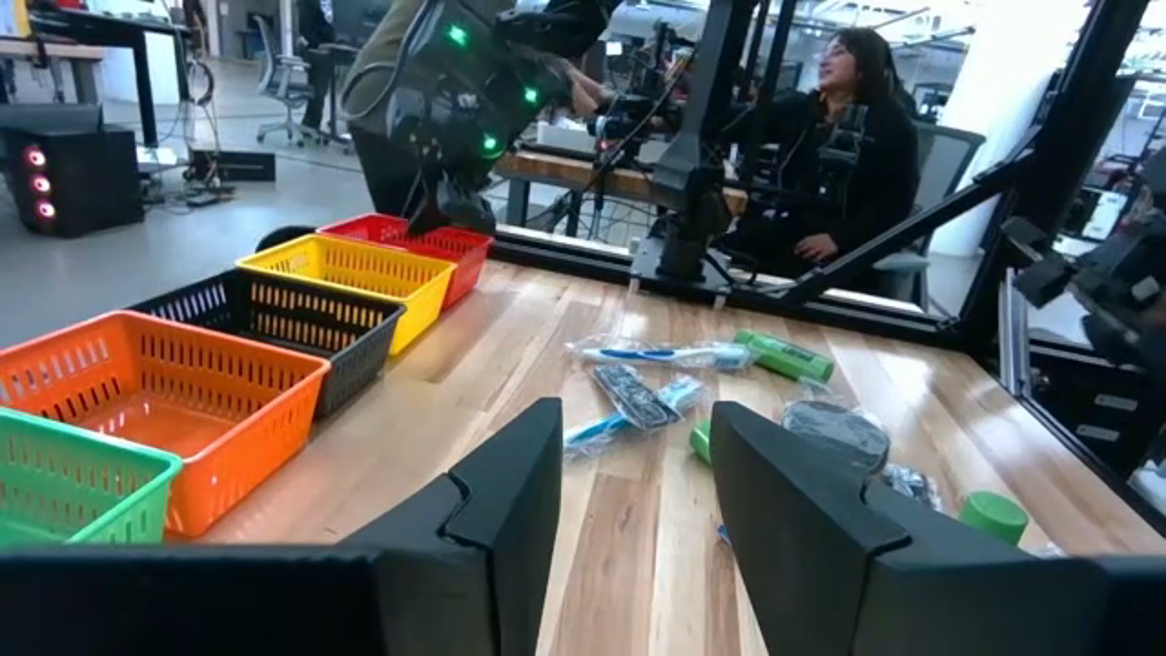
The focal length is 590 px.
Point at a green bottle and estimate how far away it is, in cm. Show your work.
Pixel: (784, 358)
Endpoints: (734, 339), (829, 375)
Apparent span = sqrt((829 - 734)^2 + (375 - 339)^2) = 102 px
Physical span: about 10.0 cm
Depth = focal length * physical span / apparent span = 590 * 10.0 / 102 = 57.8 cm
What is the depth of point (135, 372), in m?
0.378
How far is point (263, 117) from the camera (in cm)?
441.7
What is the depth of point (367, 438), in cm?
38.9
